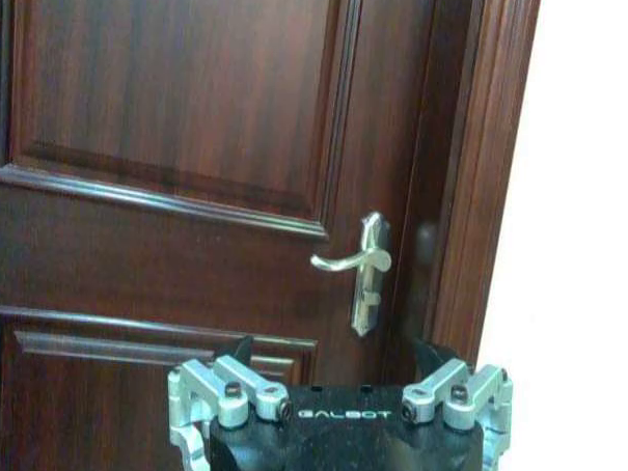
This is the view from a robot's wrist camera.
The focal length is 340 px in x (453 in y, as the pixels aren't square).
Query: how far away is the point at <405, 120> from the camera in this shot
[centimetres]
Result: Roughly 54.8 cm.
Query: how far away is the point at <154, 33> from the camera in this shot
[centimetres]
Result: Roughly 47.7 cm.
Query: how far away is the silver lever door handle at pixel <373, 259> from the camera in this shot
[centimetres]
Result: Roughly 53.7 cm.
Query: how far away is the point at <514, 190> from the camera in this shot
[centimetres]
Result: Roughly 48.0 cm.
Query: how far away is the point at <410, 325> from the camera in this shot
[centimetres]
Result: Roughly 52.8 cm.
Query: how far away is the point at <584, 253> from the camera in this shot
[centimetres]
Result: Roughly 51.0 cm.
